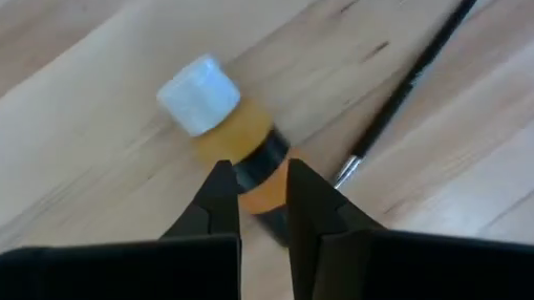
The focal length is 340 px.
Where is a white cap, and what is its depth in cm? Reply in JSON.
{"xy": [198, 95], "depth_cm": 13.9}
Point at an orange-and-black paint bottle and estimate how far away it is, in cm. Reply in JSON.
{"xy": [229, 126], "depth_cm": 14.2}
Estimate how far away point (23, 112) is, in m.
0.14
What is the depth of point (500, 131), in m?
0.19
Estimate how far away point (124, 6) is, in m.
0.14
